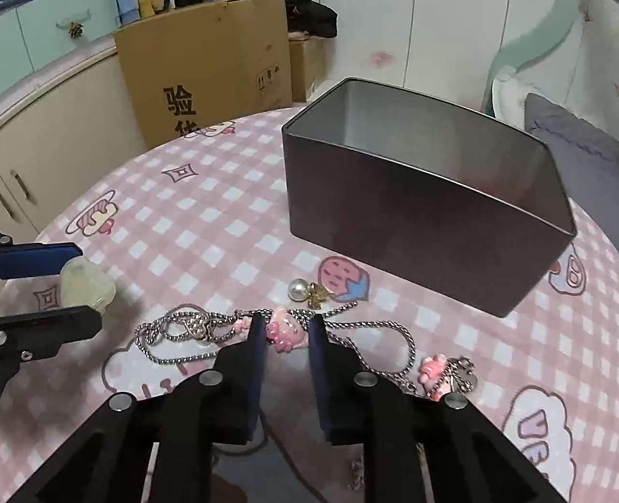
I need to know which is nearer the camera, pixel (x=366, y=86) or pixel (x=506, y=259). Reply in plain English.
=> Pixel (x=506, y=259) is in front.
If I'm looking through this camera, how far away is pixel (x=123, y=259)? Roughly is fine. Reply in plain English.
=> Pixel (x=123, y=259) sits about 16 cm away.
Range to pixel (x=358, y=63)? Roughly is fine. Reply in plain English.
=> I'd estimate 112 cm.
